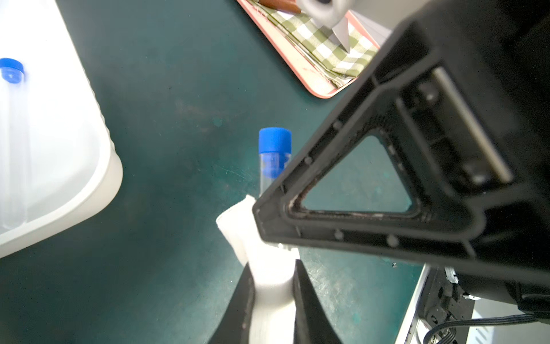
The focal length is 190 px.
- Where along the depth axis is the folded white cloth @ column 268, row 277, counting from the camera?
1: 3.6 centimeters
2: 8.3 centimeters
3: 12.5 centimeters
4: 5.5 centimeters
- 2: 8.3 centimeters
- depth from camera for the surface at column 166, row 155
1: 22.2 centimeters
2: 38.6 centimeters
3: 67.1 centimeters
- 1: 22.2 centimeters
- what depth is the surface at column 201, row 172 at
1: 11.9 centimeters
2: 22.8 centimeters
- 2: 22.8 centimeters
- Distance, the folded white cloth @ column 268, row 277 to the surface at column 150, row 328?
1: 28.0 centimeters
2: 46.9 centimeters
3: 16.7 centimeters
4: 9.9 centimeters
- 3: 16.7 centimeters
- I'm trying to tell which is farther from the camera, the surface at column 282, row 284 or the surface at column 181, row 274.
1: the surface at column 181, row 274
2: the surface at column 282, row 284
- 1: the surface at column 181, row 274
- Could you check if the surface at column 257, row 265 is closer to the camera than 20 centimeters?
1: Yes
2: No
- 1: Yes
- Which is the more distant of the surface at column 150, row 328 and the surface at column 303, row 237?
1: the surface at column 150, row 328
2: the surface at column 303, row 237
- 1: the surface at column 150, row 328
